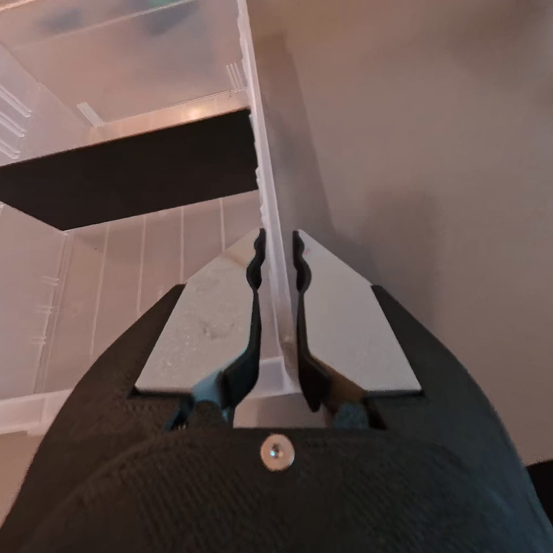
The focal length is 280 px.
Question: is the camera less than 9.8cm away from the surface at (137, 348)
Format: JSON
Answer: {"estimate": true}

Question: is the camera less than 37cm away from the surface at (509, 324)
Format: JSON
Answer: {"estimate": true}

Question: is the camera less than 50cm away from the brown table at (452, 176)
Format: JSON
Answer: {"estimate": true}

Question: is the camera less than 10cm away from the surface at (13, 297)
Format: JSON
Answer: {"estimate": false}

Question: is the camera less than 12cm away from the surface at (149, 349)
Format: JSON
Answer: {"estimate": true}

Question: is the camera less than 20cm away from the surface at (327, 318)
Format: JSON
Answer: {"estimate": true}

Question: i need the depth for the surface at (525, 62)
(in cm) Format: JSON
Answer: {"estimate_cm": 22.3}

